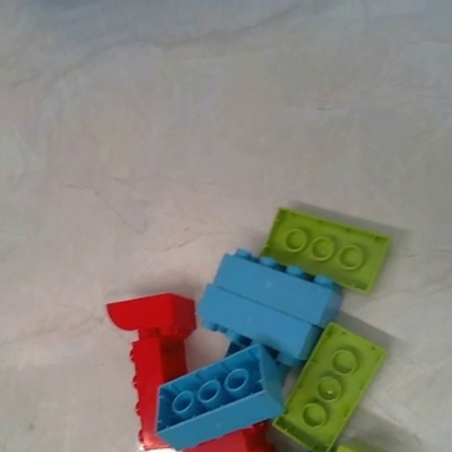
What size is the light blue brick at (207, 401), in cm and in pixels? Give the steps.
Physical span ≈ 6.8 cm
Edge pixels: (158, 419), (281, 375)
Apparent span = √((281 - 158)² + (419 - 375)²) = 131 px
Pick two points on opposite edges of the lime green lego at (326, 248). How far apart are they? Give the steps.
Physical span ≈ 6.4 cm
Edge pixels: (272, 230), (381, 266)
Apparent span = √((381 - 272)² + (266 - 230)²) = 115 px
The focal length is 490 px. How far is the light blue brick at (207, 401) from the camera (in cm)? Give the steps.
Depth = focal length × physical span / apparent span = 490 × 6.8 / 131 = 25.4 cm
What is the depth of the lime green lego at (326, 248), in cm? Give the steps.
Depth = focal length × physical span / apparent span = 490 × 6.4 / 115 = 27.3 cm
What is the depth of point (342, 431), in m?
0.256
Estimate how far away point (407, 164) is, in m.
0.261
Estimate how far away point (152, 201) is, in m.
0.341
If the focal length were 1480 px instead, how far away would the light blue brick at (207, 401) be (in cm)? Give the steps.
Depth = focal length × physical span / apparent span = 1480 × 6.8 / 131 = 76.8 cm
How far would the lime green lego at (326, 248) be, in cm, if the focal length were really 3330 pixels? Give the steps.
Depth = focal length × physical span / apparent span = 3330 × 6.4 / 115 = 185.3 cm
